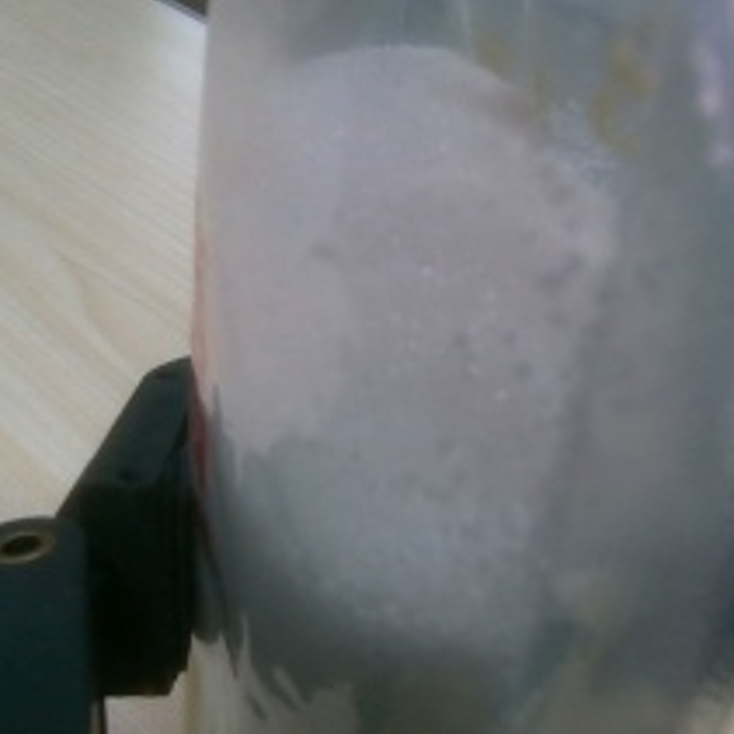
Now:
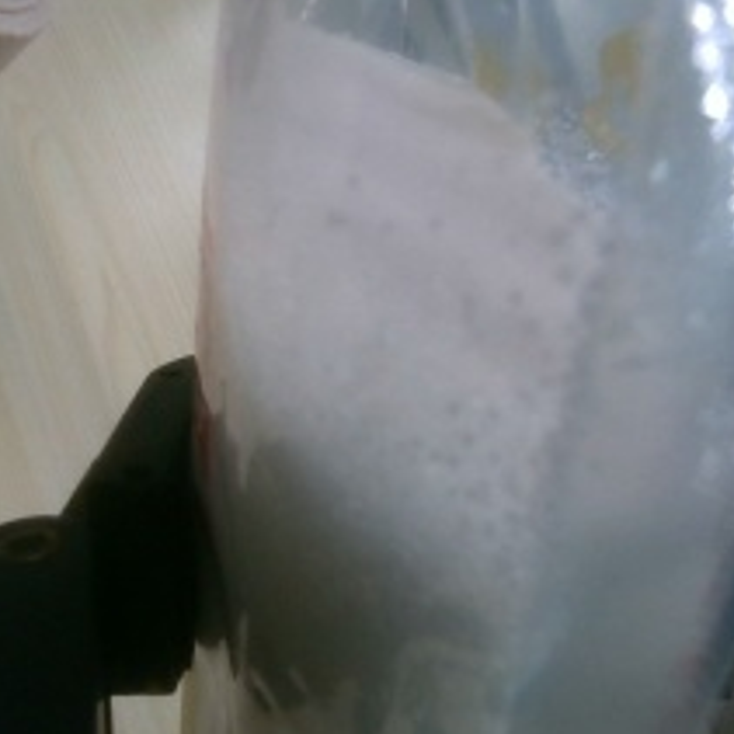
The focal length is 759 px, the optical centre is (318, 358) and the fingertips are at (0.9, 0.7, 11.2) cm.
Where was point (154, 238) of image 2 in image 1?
[132, 213]
